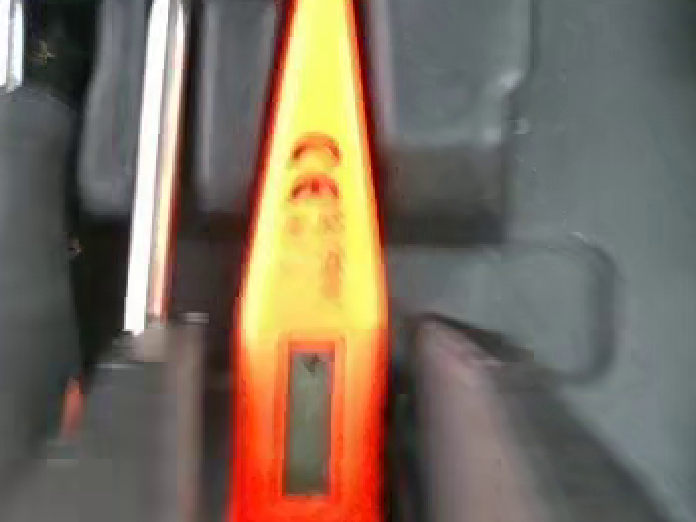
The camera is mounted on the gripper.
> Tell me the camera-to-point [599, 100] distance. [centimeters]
11.9 centimeters
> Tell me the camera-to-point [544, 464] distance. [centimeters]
7.2 centimeters
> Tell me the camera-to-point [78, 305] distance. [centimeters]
10.4 centimeters
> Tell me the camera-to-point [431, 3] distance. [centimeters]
9.9 centimeters
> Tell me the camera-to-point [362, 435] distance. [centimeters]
9.1 centimeters
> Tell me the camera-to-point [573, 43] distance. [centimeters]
12.0 centimeters
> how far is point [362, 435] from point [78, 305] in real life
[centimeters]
4.2 centimeters
